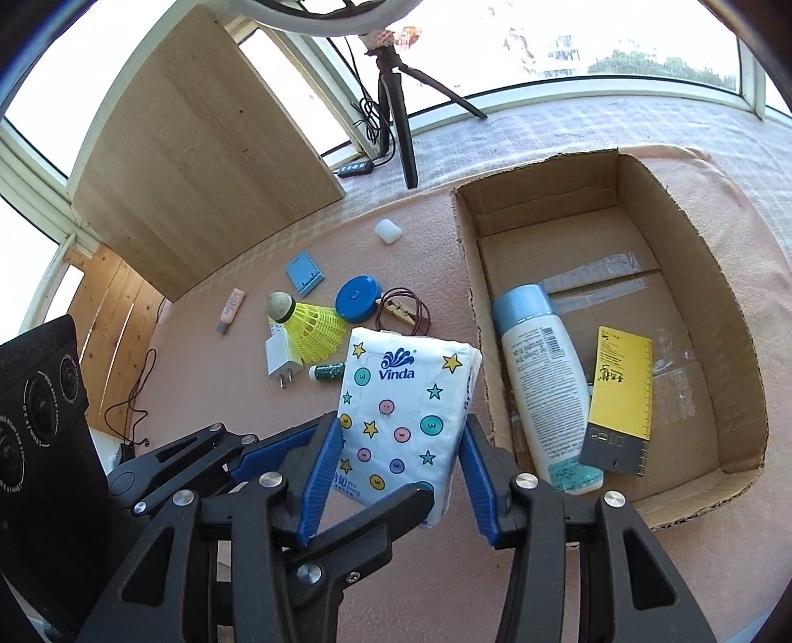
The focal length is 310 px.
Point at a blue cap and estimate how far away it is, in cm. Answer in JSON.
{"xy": [357, 298], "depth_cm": 29.4}
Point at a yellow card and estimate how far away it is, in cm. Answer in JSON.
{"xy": [619, 396], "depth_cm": 15.0}
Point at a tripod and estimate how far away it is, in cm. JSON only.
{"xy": [396, 99], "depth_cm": 28.3}
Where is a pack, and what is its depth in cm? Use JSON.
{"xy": [406, 416], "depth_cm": 11.0}
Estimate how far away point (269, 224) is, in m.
0.453
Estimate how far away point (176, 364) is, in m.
0.469
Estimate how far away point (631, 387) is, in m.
0.151
